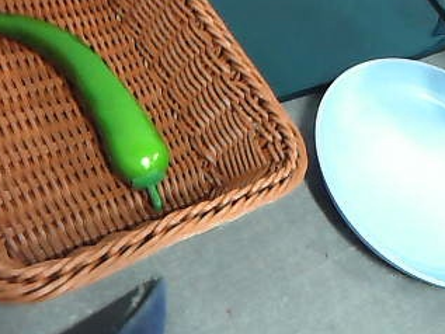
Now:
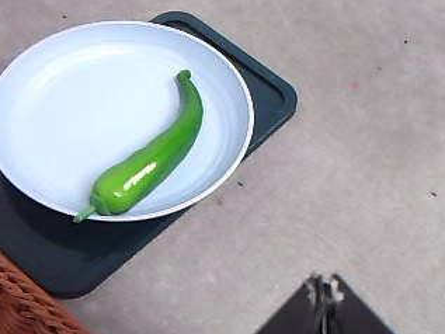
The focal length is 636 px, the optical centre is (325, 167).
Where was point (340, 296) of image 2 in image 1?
on the gripper
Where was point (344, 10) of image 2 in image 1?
out of view
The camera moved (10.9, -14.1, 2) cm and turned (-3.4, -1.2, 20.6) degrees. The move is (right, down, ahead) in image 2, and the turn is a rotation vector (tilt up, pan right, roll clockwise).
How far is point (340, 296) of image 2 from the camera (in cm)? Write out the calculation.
In image 1: it moves with the camera, so can't triangulate
Estimated depth ≈ 11.7 cm
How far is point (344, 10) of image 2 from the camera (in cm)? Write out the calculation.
In image 1: out of view, so can't triangulate
Estimated depth ≈ 66.3 cm
